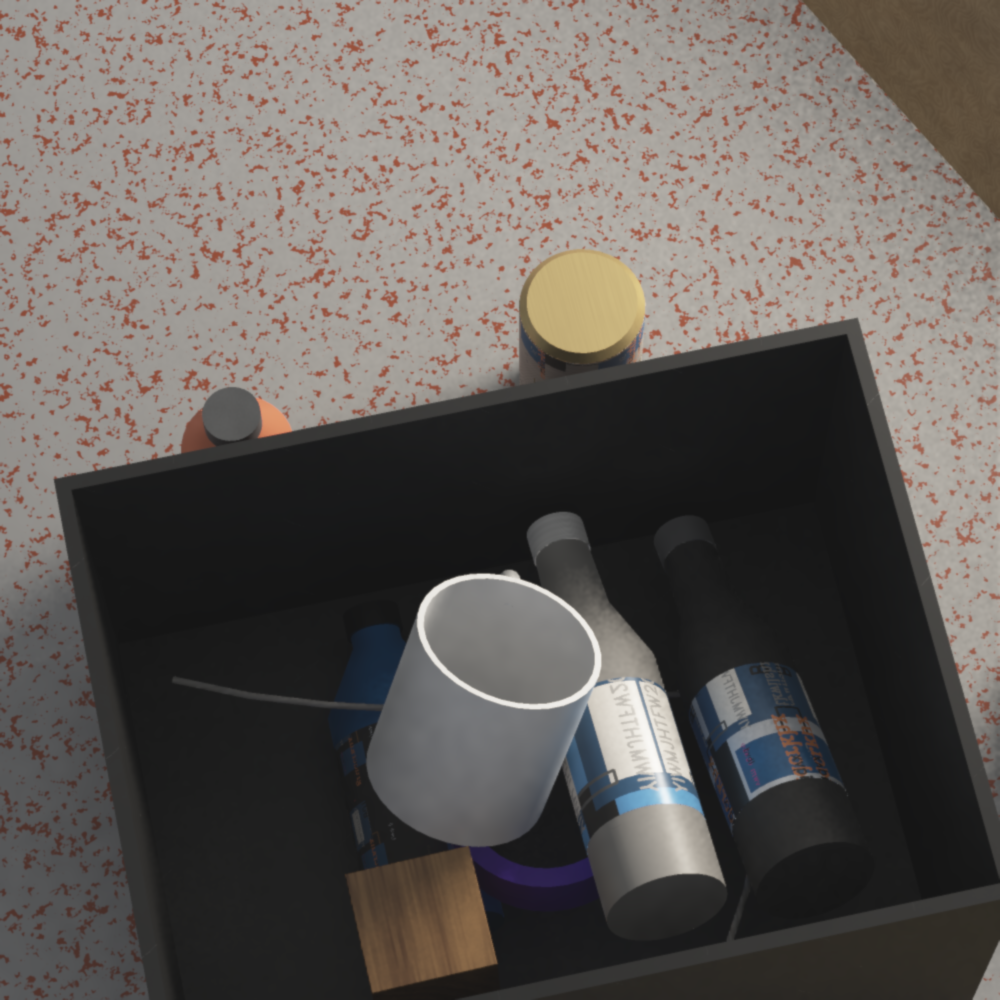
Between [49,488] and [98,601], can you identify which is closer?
[98,601]

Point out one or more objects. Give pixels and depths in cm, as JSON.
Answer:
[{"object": "cube", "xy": [424, 928], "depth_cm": 173.7}, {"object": "bottle", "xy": [629, 763], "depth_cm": 174.7}]

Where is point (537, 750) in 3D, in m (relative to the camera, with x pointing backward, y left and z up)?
(-1.719, -0.018, -0.120)

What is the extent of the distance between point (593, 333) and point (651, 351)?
135 mm

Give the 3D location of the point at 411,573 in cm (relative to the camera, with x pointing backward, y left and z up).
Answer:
(-193.2, 4.7, -3.9)

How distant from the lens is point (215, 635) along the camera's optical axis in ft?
6.35

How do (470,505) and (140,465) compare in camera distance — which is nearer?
(140,465)

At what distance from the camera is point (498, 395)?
1751 mm

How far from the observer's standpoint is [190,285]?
201.8 cm

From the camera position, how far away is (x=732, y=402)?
1.81 meters

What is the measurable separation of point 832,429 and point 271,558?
298mm

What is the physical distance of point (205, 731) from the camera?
191.5cm

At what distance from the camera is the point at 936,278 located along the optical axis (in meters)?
2.02

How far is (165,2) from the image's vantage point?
2.09m

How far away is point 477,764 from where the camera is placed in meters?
1.72

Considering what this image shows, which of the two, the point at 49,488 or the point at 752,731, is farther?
the point at 49,488

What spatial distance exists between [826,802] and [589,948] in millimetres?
188

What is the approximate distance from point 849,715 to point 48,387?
18.80 inches
